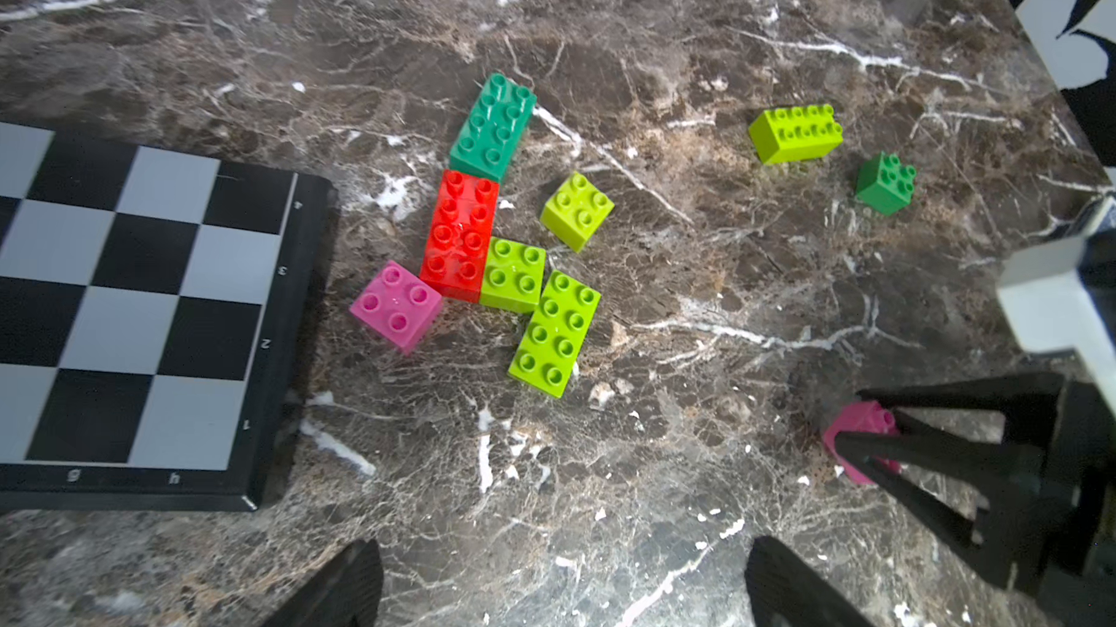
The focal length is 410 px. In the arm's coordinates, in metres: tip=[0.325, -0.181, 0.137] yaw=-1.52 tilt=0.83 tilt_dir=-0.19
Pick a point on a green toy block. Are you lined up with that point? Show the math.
Green toy block: pixel (561, 321)
Where the gripper would land, going straight down: (496, 511)
Gap right in the image ≈ 0.032 m
Gap up in the image ≈ 0.094 m
Image right, in the arm's axes = (cos(yaw), sin(yaw)) = (cos(-1.52), sin(-1.52)) = (0.051, -0.999)
Image up, in the arm's axes = (-sin(yaw), cos(yaw)) = (0.999, 0.051)
Move = gap right × image right + gap up × image up = 0.032 × (0.051, -0.999) + 0.094 × (0.999, 0.051) = (0.096, -0.027) m
Target = tip + move = (0.325, -0.181) + (0.096, -0.027) = (0.421, -0.208) m
Length of the move = √(0.096² + (-0.027)²) = 0.100 m
Lined up (within 0.02 m)? 0.100 ≥ 0.02, so no
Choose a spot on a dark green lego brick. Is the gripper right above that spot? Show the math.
Dark green lego brick: pixel (884, 177)
Where the gripper would land, going straight down: (496, 511)
Gap right in the image ≈ 0.285 m
Gap up in the image ≈ 0.217 m
Image right, in the arm's axes = (cos(yaw), sin(yaw)) = (cos(-1.52), sin(-1.52)) = (0.051, -0.999)
Image up, in the arm's axes = (-sin(yaw), cos(yaw)) = (0.999, 0.051)
Move = gap right × image right + gap up × image up = 0.285 × (0.051, -0.999) + 0.217 × (0.999, 0.051) = (0.231, -0.274) m
Target = tip + move = (0.325, -0.181) + (0.231, -0.274) = (0.556, -0.455) m
Length of the move = √(0.231² + (-0.274)²) = 0.358 m
Lined up (within 0.02 m)? 0.358 ≥ 0.02, so no
